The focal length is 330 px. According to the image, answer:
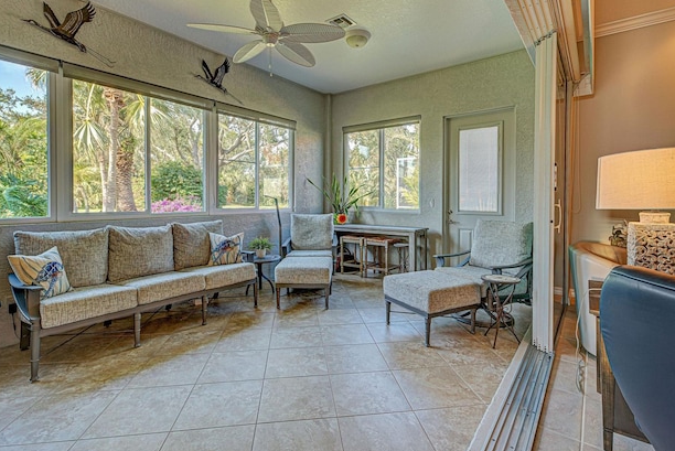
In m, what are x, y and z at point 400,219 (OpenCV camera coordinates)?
(0.98, -0.09, 5.06)

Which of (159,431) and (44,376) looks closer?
(159,431)

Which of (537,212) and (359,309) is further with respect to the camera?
(359,309)

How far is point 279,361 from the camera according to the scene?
7.63ft

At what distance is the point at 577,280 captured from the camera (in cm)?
245

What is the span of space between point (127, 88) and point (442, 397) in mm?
3825

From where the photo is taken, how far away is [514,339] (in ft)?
8.87

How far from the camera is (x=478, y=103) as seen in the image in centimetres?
429

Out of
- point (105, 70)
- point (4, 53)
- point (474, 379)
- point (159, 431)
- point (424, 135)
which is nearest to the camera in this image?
point (159, 431)

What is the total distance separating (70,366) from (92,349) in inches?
11.1

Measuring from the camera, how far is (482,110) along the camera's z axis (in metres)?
4.28

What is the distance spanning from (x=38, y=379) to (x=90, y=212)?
1552 mm

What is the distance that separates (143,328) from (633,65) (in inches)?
207

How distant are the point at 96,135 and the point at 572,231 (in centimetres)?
496

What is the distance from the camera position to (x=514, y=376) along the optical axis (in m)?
2.06

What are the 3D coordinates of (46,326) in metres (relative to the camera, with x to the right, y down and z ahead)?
(-1.91, 0.67, 2.11)

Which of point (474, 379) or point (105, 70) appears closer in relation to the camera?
point (474, 379)

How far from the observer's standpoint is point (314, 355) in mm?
2411

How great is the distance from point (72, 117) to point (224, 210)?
1.78 m

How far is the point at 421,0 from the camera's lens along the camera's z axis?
2941 mm

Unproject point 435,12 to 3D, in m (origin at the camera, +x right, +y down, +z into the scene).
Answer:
(0.93, -2.03, 3.15)

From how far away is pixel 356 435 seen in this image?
61.8 inches

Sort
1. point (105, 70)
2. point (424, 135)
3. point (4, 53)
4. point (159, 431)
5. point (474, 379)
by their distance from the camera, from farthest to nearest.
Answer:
1. point (424, 135)
2. point (105, 70)
3. point (4, 53)
4. point (474, 379)
5. point (159, 431)
